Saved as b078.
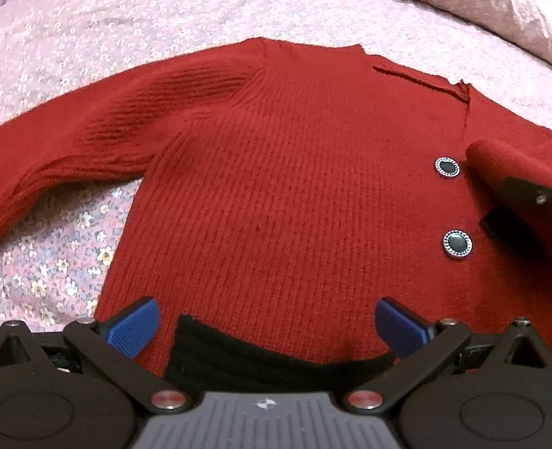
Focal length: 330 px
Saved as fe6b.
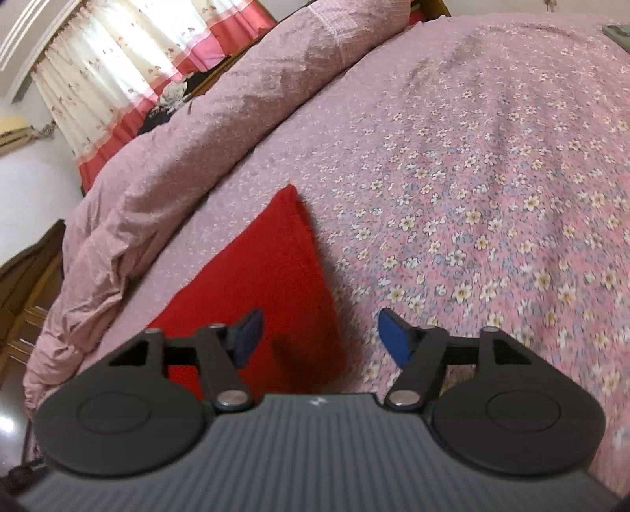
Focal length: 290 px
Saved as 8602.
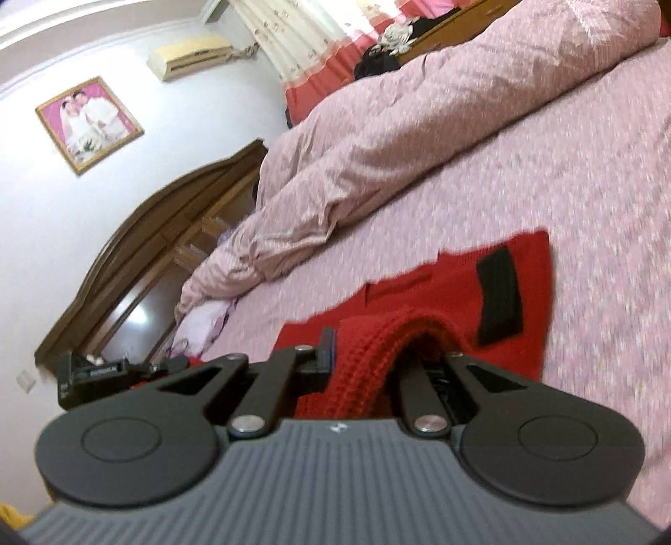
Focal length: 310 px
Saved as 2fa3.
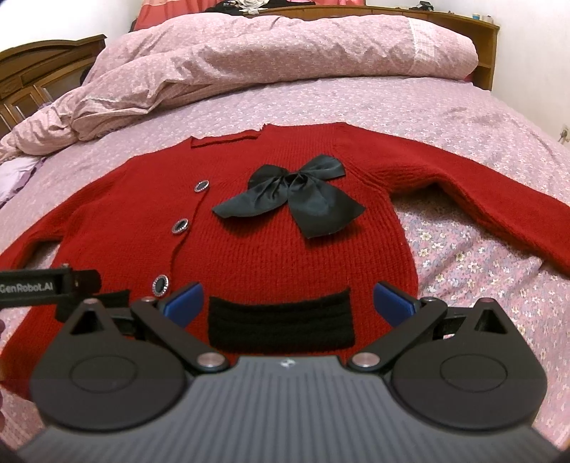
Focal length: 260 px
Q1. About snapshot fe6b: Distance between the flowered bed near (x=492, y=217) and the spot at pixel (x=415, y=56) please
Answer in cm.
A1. 40.5

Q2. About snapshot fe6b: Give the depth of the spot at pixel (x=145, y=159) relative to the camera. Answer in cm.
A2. 92.8

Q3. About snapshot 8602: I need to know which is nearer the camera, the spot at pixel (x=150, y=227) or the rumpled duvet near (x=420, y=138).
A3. rumpled duvet near (x=420, y=138)

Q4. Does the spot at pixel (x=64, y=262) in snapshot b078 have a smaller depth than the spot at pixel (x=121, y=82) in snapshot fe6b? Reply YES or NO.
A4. YES

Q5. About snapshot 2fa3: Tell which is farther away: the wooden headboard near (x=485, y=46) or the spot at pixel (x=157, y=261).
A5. wooden headboard near (x=485, y=46)

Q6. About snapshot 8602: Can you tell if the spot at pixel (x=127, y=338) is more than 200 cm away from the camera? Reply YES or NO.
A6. NO

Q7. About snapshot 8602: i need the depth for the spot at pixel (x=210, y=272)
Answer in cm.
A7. 116.0

